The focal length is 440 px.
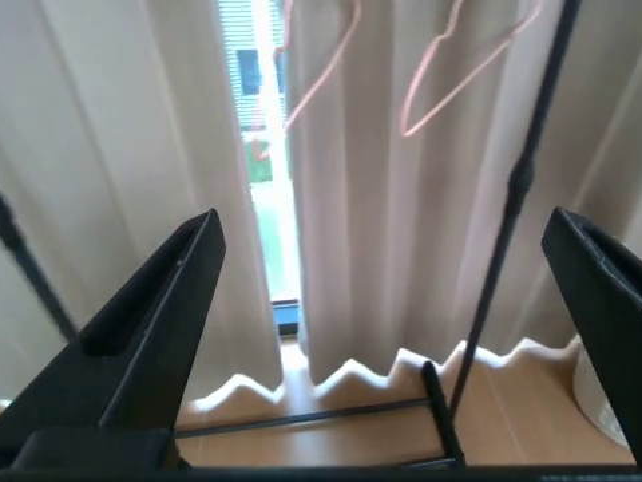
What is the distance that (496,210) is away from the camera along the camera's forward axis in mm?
921

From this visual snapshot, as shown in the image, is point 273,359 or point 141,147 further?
point 273,359

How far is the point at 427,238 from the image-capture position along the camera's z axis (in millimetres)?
1014

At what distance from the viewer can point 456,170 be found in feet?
2.836

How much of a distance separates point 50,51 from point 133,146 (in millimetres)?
172

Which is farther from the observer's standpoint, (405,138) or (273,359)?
(273,359)

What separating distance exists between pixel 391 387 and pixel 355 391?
107 mm

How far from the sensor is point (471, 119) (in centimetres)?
78.2

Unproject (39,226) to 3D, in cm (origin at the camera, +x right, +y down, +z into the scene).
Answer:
(-54.5, -2.8, 89.4)

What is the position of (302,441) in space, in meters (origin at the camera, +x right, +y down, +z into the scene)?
(-0.046, 0.532, 1.171)

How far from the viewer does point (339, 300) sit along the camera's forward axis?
1.095 metres

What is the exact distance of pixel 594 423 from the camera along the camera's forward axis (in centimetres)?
113.3

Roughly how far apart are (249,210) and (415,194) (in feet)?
1.141

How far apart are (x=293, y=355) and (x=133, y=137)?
2.773ft

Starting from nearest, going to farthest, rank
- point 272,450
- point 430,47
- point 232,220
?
point 430,47, point 232,220, point 272,450

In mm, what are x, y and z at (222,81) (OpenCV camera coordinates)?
(-152, -251, 700)

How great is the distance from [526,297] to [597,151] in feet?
1.443

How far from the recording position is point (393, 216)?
89.1cm

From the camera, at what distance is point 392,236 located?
0.922 metres

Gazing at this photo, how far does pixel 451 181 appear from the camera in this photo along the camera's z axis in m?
0.886

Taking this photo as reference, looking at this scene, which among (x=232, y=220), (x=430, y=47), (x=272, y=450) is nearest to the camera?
(x=430, y=47)

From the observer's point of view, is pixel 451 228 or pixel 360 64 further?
pixel 451 228

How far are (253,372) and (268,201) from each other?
0.577 m
